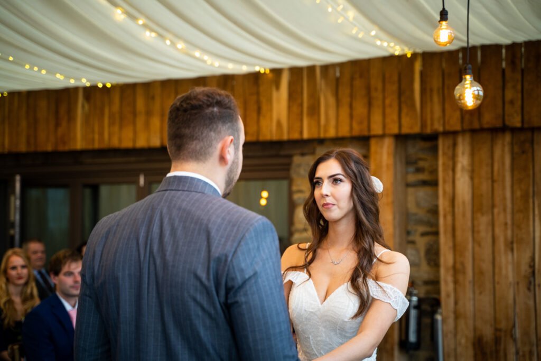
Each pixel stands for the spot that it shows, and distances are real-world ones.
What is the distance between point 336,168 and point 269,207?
285 cm

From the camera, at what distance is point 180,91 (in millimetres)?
5629

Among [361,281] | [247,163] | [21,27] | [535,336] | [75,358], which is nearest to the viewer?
[75,358]

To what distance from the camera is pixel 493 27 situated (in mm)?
3857

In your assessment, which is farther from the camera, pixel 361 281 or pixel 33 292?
pixel 33 292

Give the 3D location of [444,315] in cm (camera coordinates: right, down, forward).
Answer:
(135, 105, 465)

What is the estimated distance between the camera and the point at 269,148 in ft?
18.2

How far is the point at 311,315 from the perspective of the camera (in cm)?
270

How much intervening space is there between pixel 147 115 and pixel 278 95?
134 cm

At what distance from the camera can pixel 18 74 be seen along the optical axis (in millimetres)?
4805

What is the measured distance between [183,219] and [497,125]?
3.58 metres

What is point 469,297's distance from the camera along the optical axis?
457cm

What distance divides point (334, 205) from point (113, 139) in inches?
145

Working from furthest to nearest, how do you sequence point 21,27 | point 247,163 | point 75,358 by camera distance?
point 247,163 > point 21,27 > point 75,358

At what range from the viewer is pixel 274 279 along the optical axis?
1.46 metres

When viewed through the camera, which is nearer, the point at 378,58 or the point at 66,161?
the point at 378,58

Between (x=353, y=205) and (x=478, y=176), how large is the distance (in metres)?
2.18

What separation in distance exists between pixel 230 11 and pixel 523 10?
1.69 m

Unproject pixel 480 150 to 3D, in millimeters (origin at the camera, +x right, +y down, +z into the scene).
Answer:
(1617, -228, 4605)

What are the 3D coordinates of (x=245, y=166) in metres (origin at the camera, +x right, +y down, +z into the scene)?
(-0.24, -0.13, 5.67)

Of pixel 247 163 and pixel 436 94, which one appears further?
pixel 247 163

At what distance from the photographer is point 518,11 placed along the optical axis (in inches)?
136

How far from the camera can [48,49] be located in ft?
13.6
